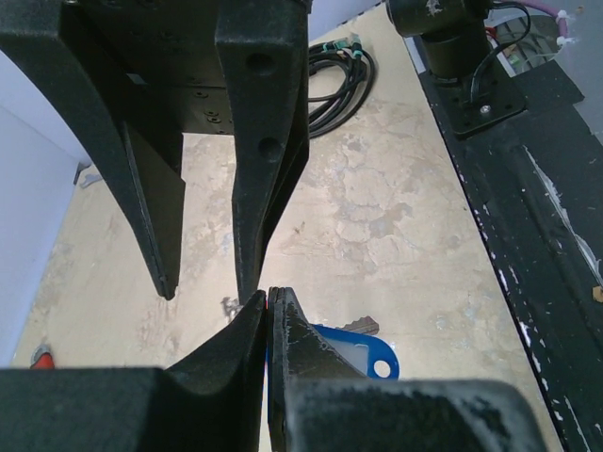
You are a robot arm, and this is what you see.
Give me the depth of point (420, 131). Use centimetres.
45.4 cm.
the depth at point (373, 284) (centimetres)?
38.5 cm.
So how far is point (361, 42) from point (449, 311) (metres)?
0.432 m.
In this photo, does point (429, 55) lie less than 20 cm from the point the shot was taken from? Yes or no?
No.
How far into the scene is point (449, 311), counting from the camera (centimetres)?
33.8 cm.
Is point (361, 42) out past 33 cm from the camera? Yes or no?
Yes.
